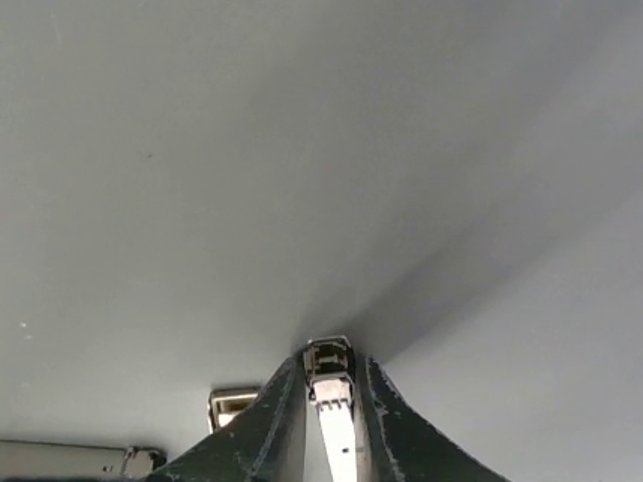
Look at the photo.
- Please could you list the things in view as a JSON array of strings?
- ["grey surface", "dark gripper fingers", "shiny metal piece between the fingers", "small shiny metal piece to the left", "grey metallic part in the lower left corner"]
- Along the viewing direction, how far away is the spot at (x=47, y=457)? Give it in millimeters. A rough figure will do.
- Approximately 157 mm
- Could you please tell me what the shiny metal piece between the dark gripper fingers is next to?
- It is next to another small shiny metal piece, which lies to its left.
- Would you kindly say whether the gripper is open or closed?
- The gripper is closed around a small shiny metal piece.
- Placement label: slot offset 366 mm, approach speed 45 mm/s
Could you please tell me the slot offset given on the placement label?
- 366 mm
